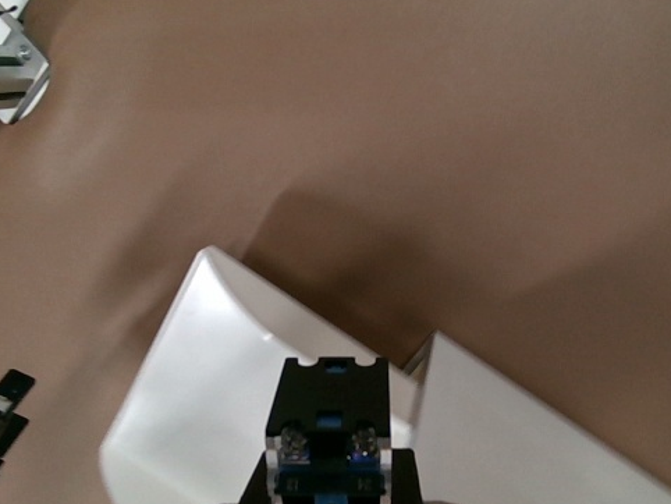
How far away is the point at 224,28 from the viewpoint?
0.45 meters

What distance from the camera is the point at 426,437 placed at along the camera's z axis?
339mm

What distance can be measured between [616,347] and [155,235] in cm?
43.3

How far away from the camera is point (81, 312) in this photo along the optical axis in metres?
0.58

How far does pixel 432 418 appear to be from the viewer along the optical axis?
0.36 meters

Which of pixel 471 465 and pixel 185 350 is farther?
pixel 185 350

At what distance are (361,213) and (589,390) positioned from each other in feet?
0.85

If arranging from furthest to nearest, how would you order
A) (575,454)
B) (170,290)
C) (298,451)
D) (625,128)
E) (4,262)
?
(4,262) → (170,290) → (575,454) → (625,128) → (298,451)

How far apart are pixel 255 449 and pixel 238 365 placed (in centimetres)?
8.7

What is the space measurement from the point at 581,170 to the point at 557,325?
133 mm

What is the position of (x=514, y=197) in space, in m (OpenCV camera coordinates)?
(0.144, -0.044, 0.428)

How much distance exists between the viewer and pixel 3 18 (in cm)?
48.8

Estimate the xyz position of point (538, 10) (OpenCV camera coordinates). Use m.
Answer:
(0.145, -0.172, 0.382)

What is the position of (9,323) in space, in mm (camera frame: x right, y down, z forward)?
(-362, 80, 616)

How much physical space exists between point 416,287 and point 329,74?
0.631ft

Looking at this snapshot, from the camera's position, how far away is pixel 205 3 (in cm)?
44.5

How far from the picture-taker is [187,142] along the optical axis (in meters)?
0.49

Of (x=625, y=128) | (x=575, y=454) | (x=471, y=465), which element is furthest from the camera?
(x=575, y=454)

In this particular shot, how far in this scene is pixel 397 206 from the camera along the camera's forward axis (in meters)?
0.46

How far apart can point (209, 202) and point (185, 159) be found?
0.04 m

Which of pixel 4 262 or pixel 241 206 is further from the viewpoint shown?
pixel 4 262

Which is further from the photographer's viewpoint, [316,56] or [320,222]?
[320,222]

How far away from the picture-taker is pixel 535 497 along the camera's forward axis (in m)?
0.35
